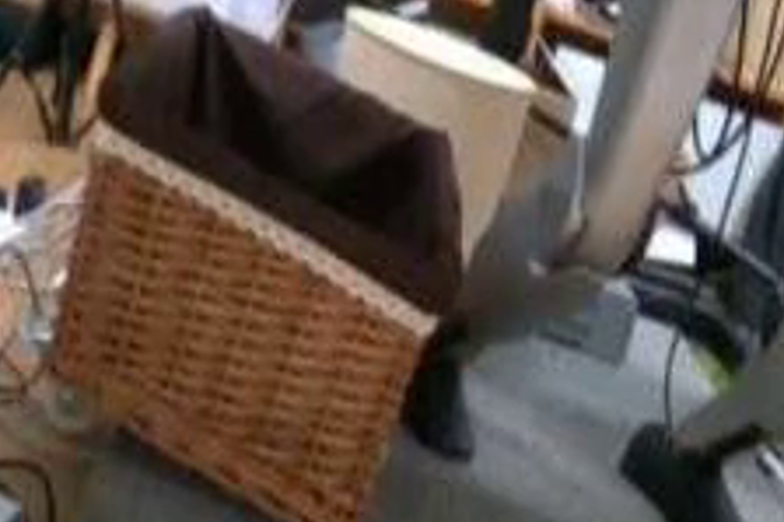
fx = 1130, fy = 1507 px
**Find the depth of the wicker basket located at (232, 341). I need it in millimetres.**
Looks like 959 mm.

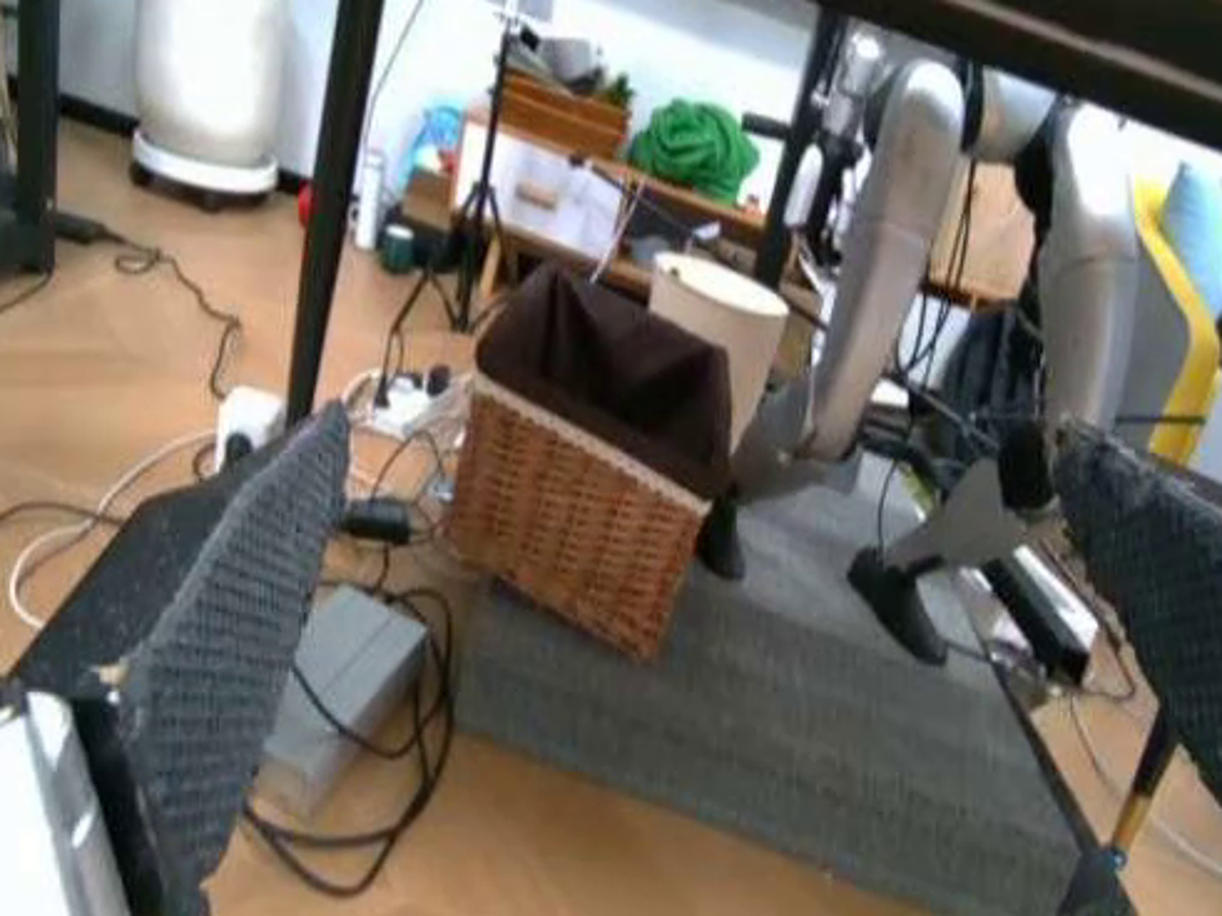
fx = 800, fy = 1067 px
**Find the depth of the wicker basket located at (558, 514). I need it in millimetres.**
Looks like 988 mm.

